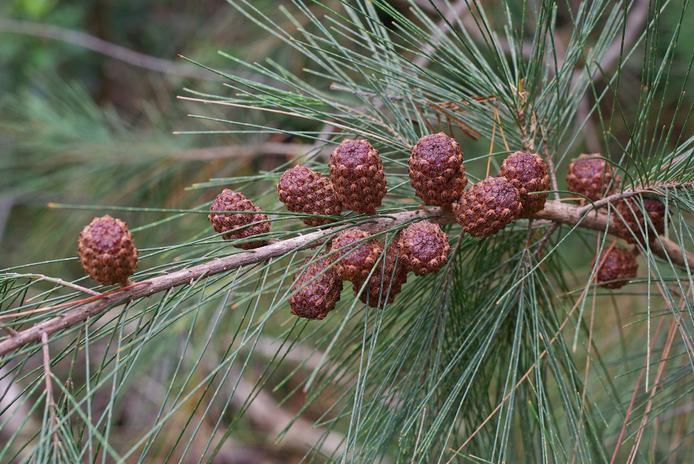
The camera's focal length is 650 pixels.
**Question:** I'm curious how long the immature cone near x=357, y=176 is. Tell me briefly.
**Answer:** Roughly 0.8 inches.

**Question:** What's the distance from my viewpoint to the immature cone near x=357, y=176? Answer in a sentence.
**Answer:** Its depth is about 6.9 inches.

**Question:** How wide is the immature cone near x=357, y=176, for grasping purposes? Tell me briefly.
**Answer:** Just about 0.6 inches.

